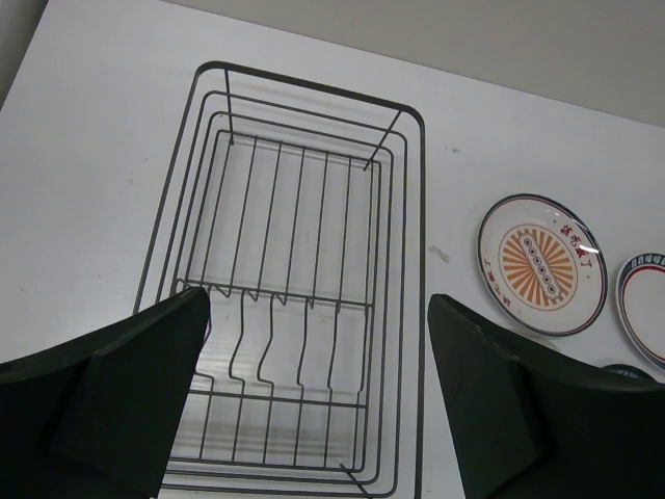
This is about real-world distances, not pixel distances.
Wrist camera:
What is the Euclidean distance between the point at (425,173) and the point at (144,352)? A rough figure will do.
approximately 0.52 m
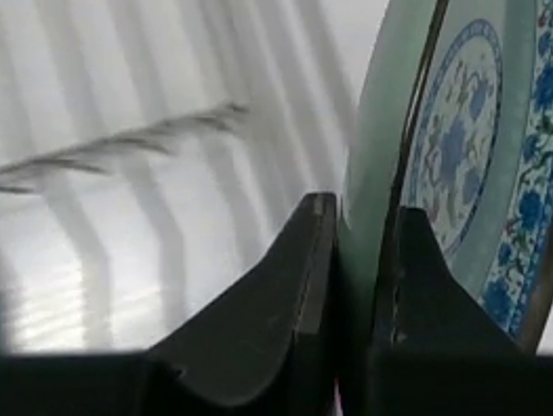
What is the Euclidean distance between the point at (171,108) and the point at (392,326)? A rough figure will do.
approximately 0.34 m
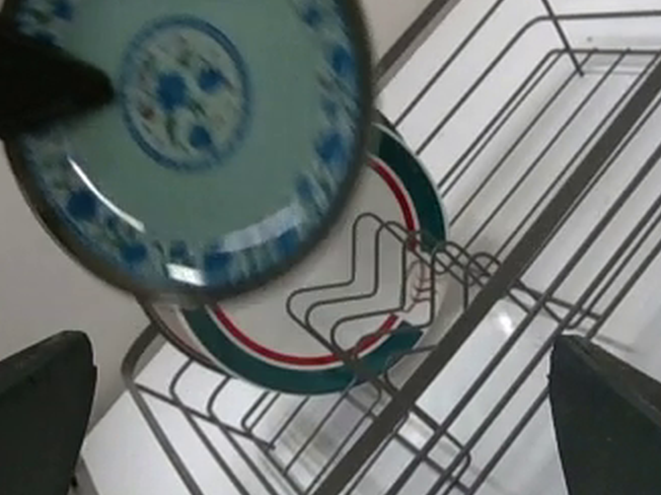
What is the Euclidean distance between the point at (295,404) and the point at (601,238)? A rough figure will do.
approximately 0.24 m
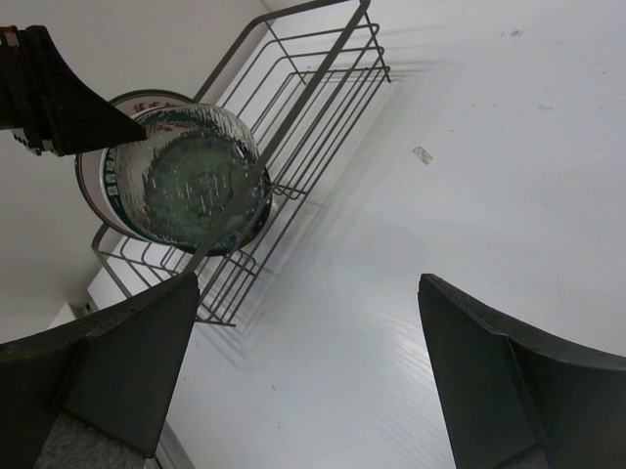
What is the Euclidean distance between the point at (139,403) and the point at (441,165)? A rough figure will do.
approximately 0.34 m
